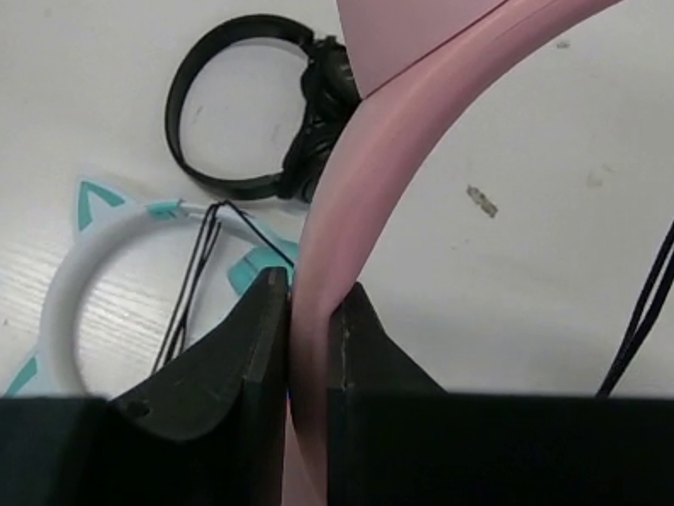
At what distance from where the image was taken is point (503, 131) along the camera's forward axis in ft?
1.80

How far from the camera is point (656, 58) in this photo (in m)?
0.58

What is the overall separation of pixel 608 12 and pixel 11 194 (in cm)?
52.6

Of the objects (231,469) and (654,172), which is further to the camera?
(654,172)

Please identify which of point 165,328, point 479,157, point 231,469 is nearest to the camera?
point 231,469

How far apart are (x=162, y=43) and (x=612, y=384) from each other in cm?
43.6

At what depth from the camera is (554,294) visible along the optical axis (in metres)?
0.52

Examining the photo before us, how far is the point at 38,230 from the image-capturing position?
0.50m

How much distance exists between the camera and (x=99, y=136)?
517 millimetres

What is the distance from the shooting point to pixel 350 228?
114mm

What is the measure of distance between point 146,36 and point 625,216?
0.42 metres

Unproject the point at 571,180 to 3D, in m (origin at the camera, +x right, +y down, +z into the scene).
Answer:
(0.192, -0.060, 0.544)

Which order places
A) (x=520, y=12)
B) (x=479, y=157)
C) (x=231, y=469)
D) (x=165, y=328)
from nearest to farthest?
1. (x=231, y=469)
2. (x=520, y=12)
3. (x=165, y=328)
4. (x=479, y=157)

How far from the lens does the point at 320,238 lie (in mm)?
116

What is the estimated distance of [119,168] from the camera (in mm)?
512

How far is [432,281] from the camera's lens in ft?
1.69

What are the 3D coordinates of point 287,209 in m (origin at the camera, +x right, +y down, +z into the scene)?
(-0.038, -0.034, 0.517)

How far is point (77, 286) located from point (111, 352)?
53 millimetres

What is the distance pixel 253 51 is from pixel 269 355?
0.48m

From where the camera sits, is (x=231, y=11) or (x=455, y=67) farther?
(x=231, y=11)

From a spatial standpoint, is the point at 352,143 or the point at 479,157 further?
the point at 479,157

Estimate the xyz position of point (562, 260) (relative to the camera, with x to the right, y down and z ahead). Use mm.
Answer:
(179, 6, 528)
